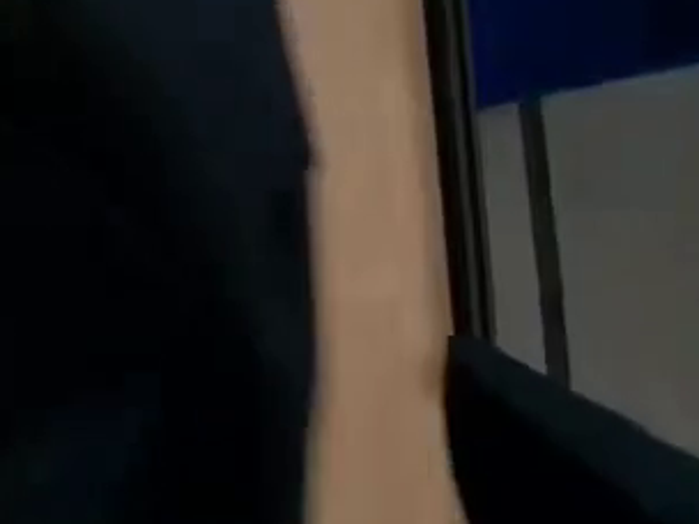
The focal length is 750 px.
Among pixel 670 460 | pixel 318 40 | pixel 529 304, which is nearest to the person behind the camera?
pixel 670 460

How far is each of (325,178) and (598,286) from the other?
1661 mm

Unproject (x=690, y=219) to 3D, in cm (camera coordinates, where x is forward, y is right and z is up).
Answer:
(215.7, 90.6, 11.7)

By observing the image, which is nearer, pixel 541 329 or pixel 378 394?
pixel 378 394

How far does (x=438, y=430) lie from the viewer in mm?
496

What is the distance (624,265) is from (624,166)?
0.253 meters

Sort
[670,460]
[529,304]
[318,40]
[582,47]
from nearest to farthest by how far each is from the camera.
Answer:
[670,460]
[318,40]
[582,47]
[529,304]

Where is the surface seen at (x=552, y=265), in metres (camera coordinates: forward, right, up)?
(1.900, 0.482, -0.007)

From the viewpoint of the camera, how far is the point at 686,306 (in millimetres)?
2162

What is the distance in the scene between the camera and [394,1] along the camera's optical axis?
1.547ft

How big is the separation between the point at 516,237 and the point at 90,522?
1.829 meters

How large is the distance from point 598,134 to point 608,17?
0.621 metres

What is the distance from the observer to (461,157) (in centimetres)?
47.8

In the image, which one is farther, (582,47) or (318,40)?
(582,47)

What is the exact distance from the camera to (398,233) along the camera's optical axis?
0.477 meters

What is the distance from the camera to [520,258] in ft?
6.070

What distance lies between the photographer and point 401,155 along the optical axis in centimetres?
47.8

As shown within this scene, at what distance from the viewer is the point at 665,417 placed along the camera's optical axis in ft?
6.999

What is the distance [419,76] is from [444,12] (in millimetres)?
42

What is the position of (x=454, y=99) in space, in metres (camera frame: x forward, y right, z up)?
(0.477, 0.063, 0.101)

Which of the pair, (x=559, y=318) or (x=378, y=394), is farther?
(x=559, y=318)

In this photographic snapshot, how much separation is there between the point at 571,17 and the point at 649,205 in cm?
79.0

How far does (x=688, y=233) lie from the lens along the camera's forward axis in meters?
2.153
